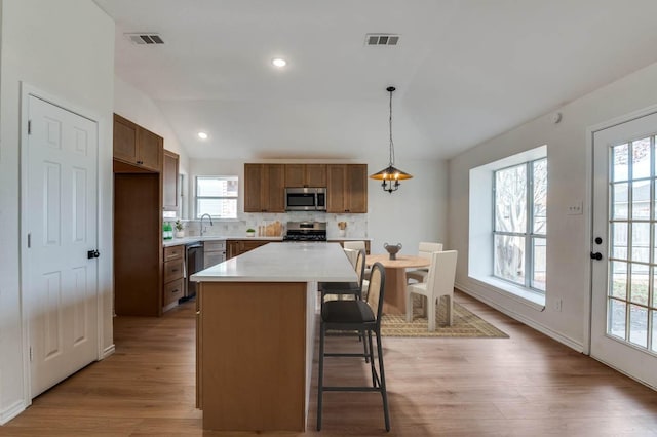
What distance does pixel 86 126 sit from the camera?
2.45m

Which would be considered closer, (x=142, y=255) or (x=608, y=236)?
(x=608, y=236)

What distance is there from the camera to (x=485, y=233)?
5.00 meters

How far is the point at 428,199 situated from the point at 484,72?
3.13 metres

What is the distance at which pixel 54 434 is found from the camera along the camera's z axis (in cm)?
173

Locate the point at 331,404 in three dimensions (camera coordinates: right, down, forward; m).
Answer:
(0.02, 1.18, 2.02)

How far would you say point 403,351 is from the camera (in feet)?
9.32

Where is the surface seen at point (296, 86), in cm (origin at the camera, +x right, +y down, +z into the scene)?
(-40, -161, 390)

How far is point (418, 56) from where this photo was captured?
321 centimetres

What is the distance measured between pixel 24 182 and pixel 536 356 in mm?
3996

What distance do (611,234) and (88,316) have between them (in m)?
4.21

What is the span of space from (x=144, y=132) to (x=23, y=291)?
204 centimetres

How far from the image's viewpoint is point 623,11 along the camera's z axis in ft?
6.77

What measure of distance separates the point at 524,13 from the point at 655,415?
2780 millimetres

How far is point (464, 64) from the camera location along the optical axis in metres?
3.12

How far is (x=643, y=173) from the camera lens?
2330 millimetres

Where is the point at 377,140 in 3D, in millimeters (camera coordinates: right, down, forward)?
(834, -1343, 5461)

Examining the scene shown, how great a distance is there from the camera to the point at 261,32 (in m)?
2.82

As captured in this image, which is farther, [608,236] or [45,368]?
[608,236]

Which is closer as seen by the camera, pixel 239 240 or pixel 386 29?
pixel 386 29

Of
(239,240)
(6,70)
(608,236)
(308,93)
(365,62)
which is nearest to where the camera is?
(6,70)

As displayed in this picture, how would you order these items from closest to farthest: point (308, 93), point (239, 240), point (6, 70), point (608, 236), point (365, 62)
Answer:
1. point (6, 70)
2. point (608, 236)
3. point (365, 62)
4. point (308, 93)
5. point (239, 240)

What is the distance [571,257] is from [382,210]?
132 inches
